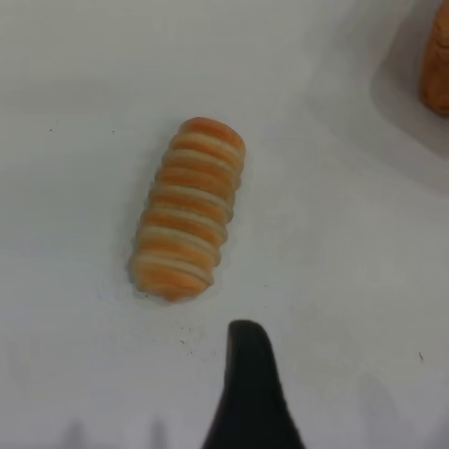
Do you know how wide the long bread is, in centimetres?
6.3
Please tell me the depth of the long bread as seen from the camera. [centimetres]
40.9
